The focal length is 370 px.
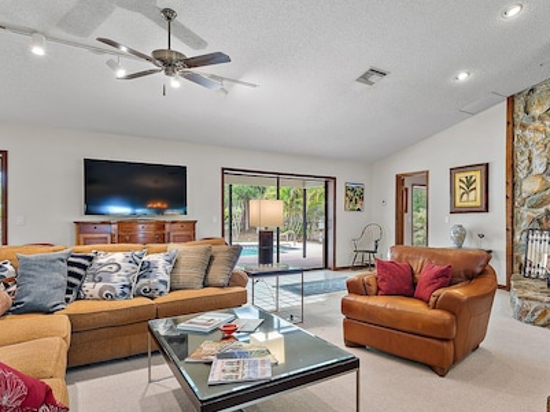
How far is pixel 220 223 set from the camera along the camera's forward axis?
6796mm

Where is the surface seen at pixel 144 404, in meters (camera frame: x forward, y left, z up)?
(2.43, 0.78, -1.25)

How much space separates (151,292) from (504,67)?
4.79 meters

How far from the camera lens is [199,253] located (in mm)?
3718

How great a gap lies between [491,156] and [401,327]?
4169mm

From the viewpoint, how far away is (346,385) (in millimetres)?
2459

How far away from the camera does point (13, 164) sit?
5.59 metres

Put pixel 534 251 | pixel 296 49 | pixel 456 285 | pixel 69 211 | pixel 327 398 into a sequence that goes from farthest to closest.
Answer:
1. pixel 69 211
2. pixel 534 251
3. pixel 296 49
4. pixel 456 285
5. pixel 327 398

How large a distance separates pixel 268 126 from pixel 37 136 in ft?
10.4

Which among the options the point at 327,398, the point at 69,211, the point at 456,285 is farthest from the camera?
the point at 69,211

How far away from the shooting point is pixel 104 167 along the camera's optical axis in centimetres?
597

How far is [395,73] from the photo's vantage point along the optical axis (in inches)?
174

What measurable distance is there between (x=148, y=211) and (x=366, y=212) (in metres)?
4.52

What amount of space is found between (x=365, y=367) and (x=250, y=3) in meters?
3.14

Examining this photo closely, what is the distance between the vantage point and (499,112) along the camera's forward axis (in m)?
5.42

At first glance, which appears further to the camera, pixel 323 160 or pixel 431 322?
pixel 323 160

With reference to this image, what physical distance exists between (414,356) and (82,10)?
3839 mm

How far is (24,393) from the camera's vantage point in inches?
53.3

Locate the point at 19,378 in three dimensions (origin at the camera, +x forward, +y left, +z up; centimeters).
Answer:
(138, 84, -59)

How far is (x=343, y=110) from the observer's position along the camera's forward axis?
545 cm

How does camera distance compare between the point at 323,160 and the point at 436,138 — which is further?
the point at 323,160

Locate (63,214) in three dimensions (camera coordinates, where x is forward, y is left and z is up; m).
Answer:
(5.86, 2.94, -0.13)

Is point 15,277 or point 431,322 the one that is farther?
point 15,277
